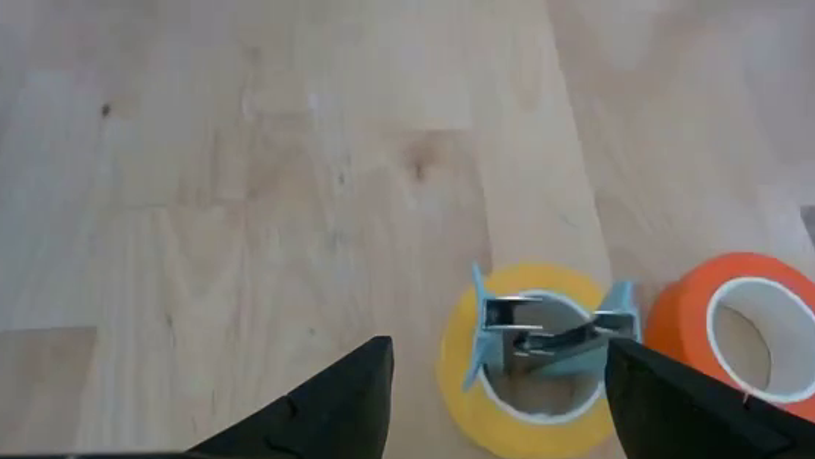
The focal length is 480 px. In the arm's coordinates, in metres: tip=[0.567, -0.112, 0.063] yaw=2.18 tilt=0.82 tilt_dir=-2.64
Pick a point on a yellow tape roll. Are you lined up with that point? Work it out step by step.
Yellow tape roll: at (524, 421)
Where the gripper would land if it went straight down: (475, 383)
Offset right in the image ≈ 0.014 m
Offset up in the image ≈ -0.010 m
Image right, in the arm's axes = (cos(yaw), sin(yaw)) = (cos(2.18), sin(2.18)) = (-0.572, 0.820)
Image up, in the arm's axes = (-sin(yaw), cos(yaw)) = (-0.820, -0.572)
Move = offset right × image right + offset up × image up = 0.014 × (-0.572, 0.820) + (-0.010) × (-0.820, -0.572) = (0.000, 0.017) m
Goal = tip + move = (0.567, -0.112) + (0.000, 0.017) = (0.567, -0.095) m
Length of the move = √(0.000² + 0.017²) = 0.017 m
Lined up (within 0.02 m)? 0.017 < 0.02, so yes
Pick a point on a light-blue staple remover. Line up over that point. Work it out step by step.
Light-blue staple remover: at (544, 326)
Where the gripper would land if it went straight down: (475, 383)
Offset right in the image ≈ 0.021 m
Offset up in the image ≈ 0.018 m
Image right, in the arm's axes = (cos(yaw), sin(yaw)) = (cos(2.18), sin(2.18)) = (-0.572, 0.820)
Image up, in the arm's axes = (-sin(yaw), cos(yaw)) = (-0.820, -0.572)
Move = offset right × image right + offset up × image up = 0.021 × (-0.572, 0.820) + 0.018 × (-0.820, -0.572) = (-0.027, 0.007) m
Goal = tip + move = (0.567, -0.112) + (-0.027, 0.007) = (0.540, -0.105) m
Length of the move = √((-0.027)² + 0.007²) = 0.028 m
Lined up before the move (within 0.02 m)? 0.028 ≥ 0.02, so no
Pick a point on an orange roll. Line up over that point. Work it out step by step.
Orange roll: at (742, 340)
Where the gripper would land if it went straight down: (475, 383)
Offset right in the image ≈ 0.107 m
Offset up in the image ≈ 0.024 m
Image right, in the arm's axes = (cos(yaw), sin(yaw)) = (cos(2.18), sin(2.18)) = (-0.572, 0.820)
Image up, in the arm's axes = (-sin(yaw), cos(yaw)) = (-0.820, -0.572)
Move = offset right × image right + offset up × image up = 0.107 × (-0.572, 0.820) + 0.024 × (-0.820, -0.572) = (-0.081, 0.074) m
Goal = tip + move = (0.567, -0.112) + (-0.081, 0.074) = (0.486, -0.038) m
Length of the move = √((-0.081)² + 0.074²) = 0.110 m
Lined up before the move (within 0.02 m)? 0.110 ≥ 0.02, so no
